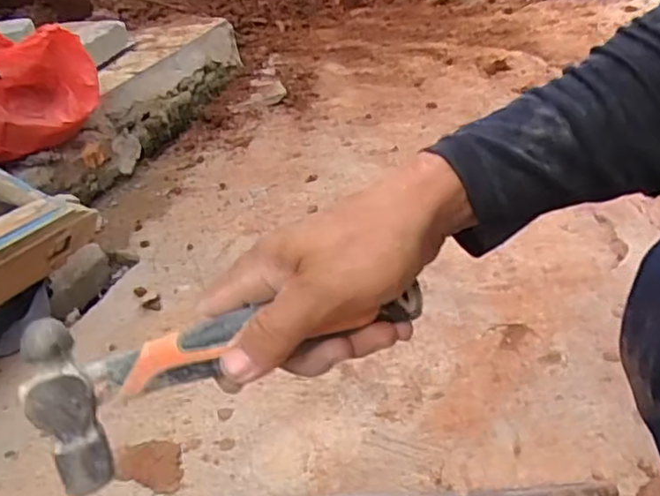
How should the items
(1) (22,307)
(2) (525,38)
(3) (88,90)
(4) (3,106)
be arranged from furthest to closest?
1. (2) (525,38)
2. (3) (88,90)
3. (4) (3,106)
4. (1) (22,307)

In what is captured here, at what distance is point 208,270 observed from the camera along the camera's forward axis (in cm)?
109.7

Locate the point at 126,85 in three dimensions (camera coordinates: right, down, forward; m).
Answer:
(-0.482, -0.386, 1.457)

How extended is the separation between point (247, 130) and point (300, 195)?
1.421 ft

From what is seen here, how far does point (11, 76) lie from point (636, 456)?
3.697 feet

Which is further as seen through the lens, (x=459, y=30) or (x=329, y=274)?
(x=459, y=30)

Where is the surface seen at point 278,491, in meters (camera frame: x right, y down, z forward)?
(-0.058, 0.264, 0.710)

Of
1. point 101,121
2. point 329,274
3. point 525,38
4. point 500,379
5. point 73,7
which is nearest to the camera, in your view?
point 329,274

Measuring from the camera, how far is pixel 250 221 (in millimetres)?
1242

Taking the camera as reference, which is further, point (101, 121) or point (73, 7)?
point (73, 7)

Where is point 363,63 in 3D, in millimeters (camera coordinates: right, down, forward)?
(113, -639, 2180)

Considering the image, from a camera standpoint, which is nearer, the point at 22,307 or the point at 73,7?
the point at 22,307

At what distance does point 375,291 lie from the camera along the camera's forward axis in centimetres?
30.8

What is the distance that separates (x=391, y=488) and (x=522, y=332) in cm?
31.7

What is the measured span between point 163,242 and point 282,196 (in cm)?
27.2

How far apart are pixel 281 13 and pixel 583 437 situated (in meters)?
2.450

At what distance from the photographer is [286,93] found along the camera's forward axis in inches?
72.77

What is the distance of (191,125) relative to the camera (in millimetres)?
1656

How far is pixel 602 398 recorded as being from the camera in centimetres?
80.4

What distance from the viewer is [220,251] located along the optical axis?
114.1cm

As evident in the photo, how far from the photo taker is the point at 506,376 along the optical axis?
0.840m

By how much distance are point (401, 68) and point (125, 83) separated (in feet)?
3.249

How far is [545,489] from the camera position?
680 millimetres
